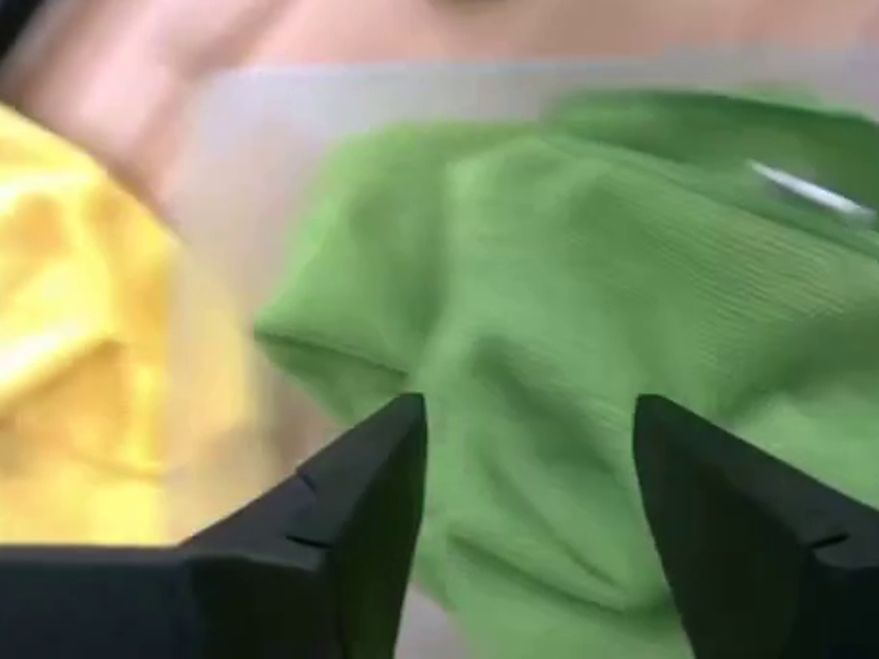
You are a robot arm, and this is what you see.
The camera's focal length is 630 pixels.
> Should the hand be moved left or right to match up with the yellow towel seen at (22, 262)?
left
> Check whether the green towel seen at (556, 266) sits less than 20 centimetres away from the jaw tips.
yep
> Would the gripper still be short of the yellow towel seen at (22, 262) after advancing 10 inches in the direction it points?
nope
